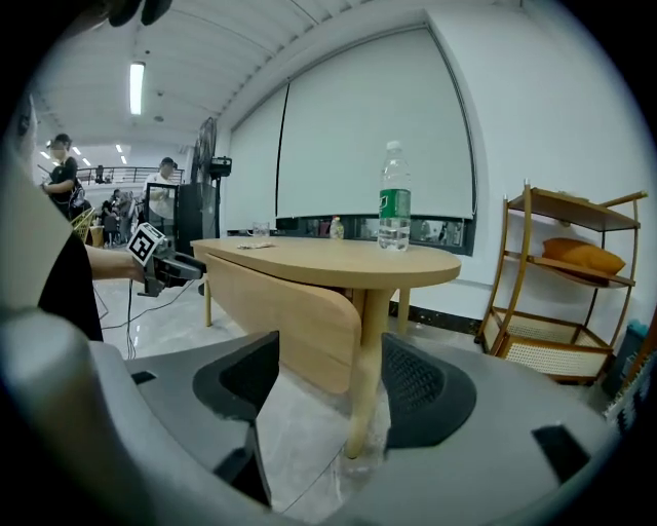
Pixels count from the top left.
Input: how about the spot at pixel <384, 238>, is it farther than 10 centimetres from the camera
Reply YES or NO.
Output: YES
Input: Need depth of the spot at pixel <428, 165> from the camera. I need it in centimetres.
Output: 78.8 centimetres
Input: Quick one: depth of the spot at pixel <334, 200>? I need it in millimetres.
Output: 1220 millimetres
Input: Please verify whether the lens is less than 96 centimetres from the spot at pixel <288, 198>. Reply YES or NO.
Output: NO
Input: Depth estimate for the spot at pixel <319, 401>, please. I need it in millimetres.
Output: 385 millimetres
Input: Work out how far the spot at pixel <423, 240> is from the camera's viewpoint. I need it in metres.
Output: 1.019 metres
